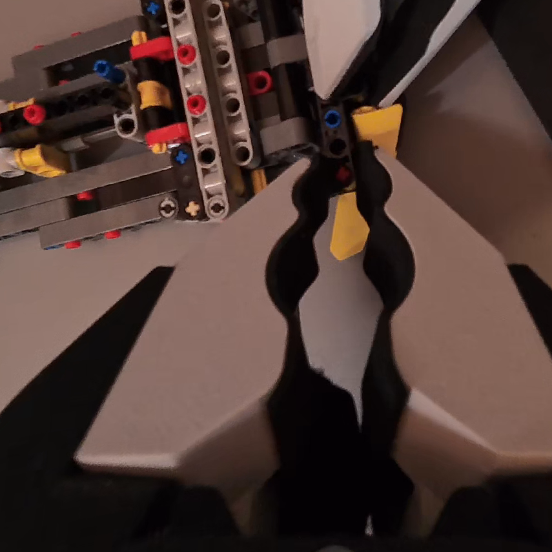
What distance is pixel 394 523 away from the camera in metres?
0.171

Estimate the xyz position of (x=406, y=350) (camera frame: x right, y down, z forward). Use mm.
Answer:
(20, 11, 79)

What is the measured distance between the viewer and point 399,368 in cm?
7.6

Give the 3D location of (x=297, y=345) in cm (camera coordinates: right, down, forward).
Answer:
(0.4, 1.0, 8.2)

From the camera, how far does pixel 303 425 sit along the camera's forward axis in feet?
0.579

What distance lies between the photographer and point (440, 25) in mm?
123

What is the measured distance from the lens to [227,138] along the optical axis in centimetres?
15.6

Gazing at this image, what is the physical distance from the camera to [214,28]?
0.518ft

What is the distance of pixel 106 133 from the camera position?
181 millimetres

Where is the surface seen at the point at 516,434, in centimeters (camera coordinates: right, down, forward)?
(3.2, 2.0, 6.6)

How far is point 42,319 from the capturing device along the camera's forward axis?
211 mm

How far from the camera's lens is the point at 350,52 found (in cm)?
12.3
